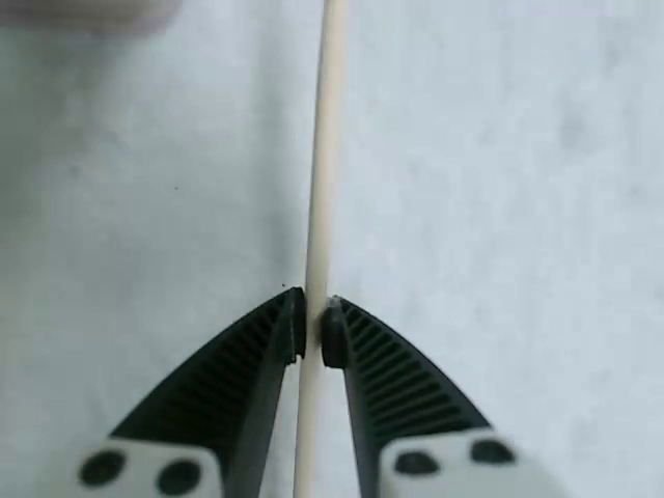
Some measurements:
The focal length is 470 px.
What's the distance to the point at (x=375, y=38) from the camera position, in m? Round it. Close to 0.12 metres.
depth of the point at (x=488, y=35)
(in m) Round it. Somewhere near 0.11 metres.
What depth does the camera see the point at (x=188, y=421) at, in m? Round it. Approximately 0.09 metres.
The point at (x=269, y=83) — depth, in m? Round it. The depth is 0.12 metres.
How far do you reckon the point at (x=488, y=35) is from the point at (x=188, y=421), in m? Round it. The distance is about 0.11 metres.
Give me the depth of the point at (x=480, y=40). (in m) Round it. About 0.12 metres.
